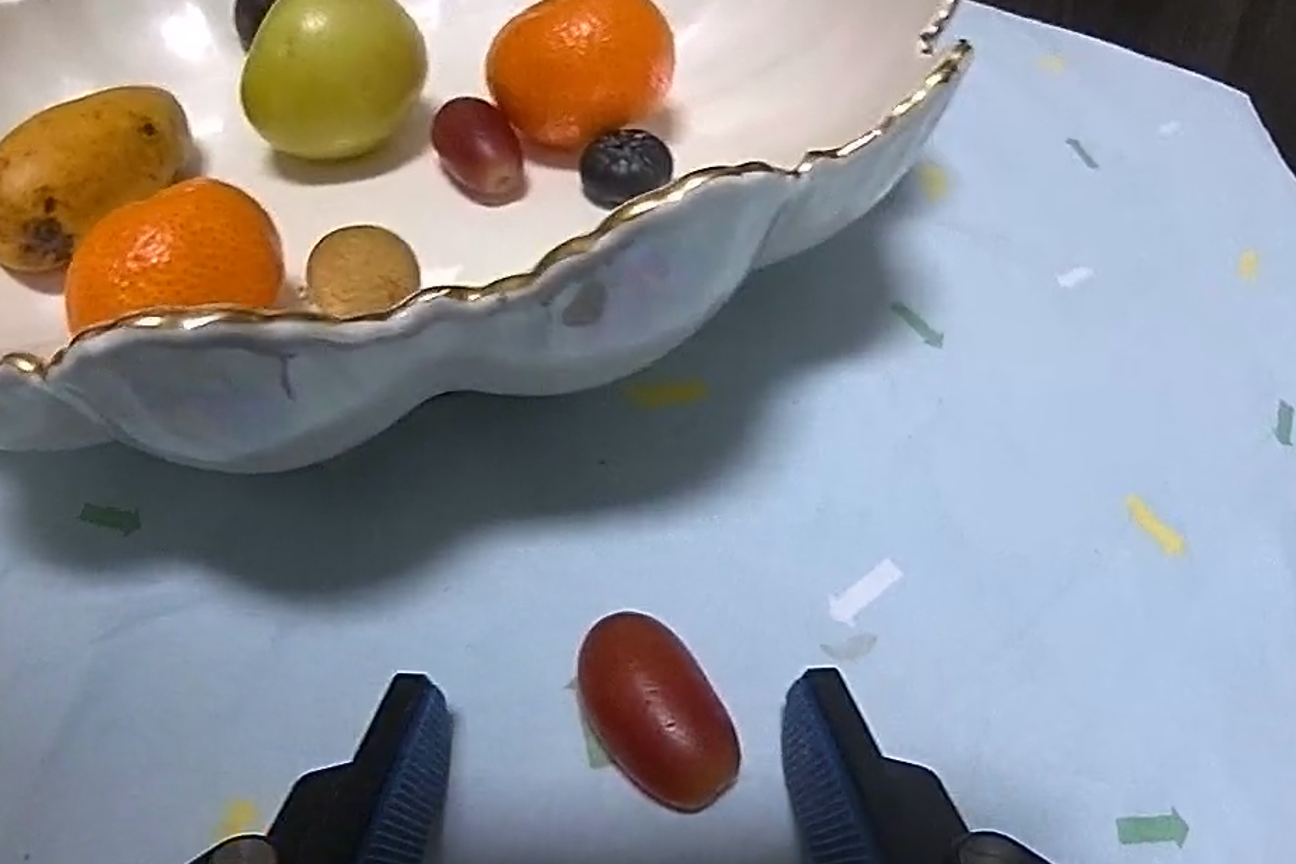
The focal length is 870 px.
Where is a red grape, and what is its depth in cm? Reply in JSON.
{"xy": [655, 730], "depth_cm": 11.3}
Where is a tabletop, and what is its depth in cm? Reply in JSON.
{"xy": [1021, 481], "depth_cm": 15.0}
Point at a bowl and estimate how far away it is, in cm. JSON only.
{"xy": [460, 355], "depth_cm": 10.6}
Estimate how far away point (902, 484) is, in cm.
15.1
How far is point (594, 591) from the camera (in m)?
0.14
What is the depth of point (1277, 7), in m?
0.25
